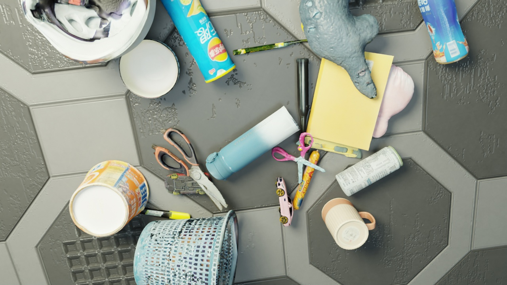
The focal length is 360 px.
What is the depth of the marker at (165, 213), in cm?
87.2
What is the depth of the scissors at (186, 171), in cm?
80.8
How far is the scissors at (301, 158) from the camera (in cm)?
83.3
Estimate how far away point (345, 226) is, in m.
0.820
